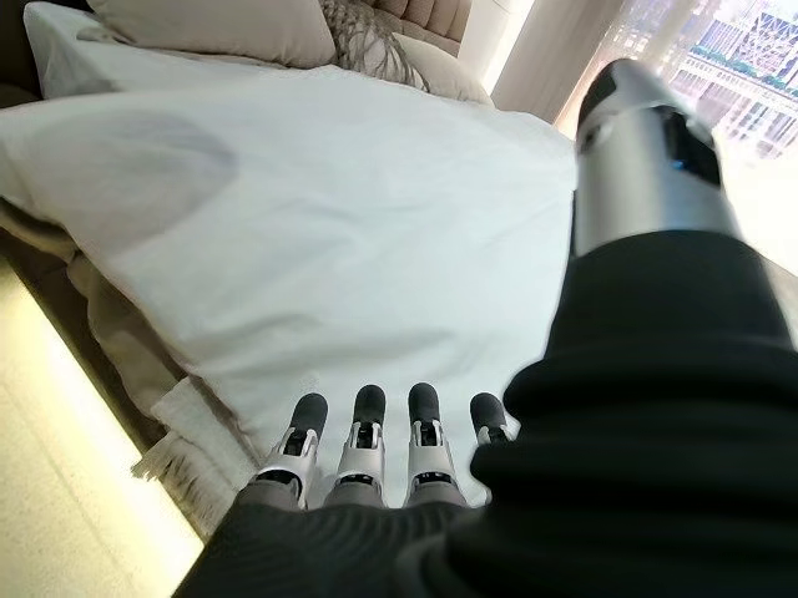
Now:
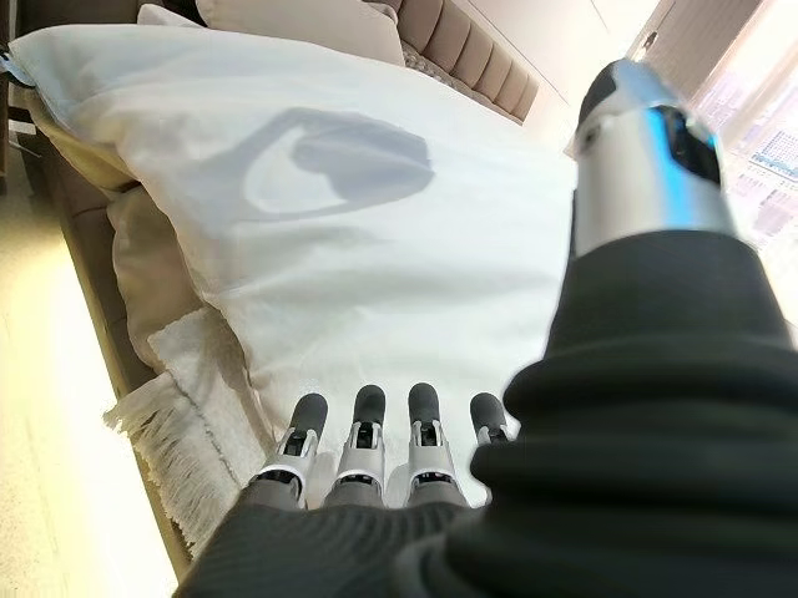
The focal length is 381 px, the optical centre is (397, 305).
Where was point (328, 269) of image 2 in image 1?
[283, 350]
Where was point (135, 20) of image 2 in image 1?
[23, 26]
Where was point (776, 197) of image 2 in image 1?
[713, 90]
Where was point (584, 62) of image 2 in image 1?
out of view
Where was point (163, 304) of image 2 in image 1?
[150, 364]
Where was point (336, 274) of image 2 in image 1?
[289, 353]
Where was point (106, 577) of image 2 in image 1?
[163, 571]
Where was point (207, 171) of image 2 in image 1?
[165, 276]
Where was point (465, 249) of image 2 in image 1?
[385, 316]
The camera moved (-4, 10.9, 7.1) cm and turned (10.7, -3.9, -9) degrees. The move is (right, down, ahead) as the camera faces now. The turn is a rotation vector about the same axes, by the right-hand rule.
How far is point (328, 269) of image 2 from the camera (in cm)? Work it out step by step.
Match in image 1: (283, 350)
Lens distortion: small
Without the rotation = (283, 350) rotated by (-10.7, 3.9, 9) degrees = (296, 406)
Parallax in y = 406 − 269 = 137 px
Pixels from centre = 406 − 305 = 101 px
Depth = (focal length × move down − pixels from centre × move ahead) ÷ parallax = (381 × 10.9 − 101 × 7.1) ÷ 137 = (4152.9 − 717.1) ÷ 137 = 3435.8 ÷ 137 = 25.1 cm
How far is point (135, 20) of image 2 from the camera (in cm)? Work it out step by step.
Match in image 1: (23, 26)
Lens distortion: too large to triangulate
Depth ≈ 85.3 cm
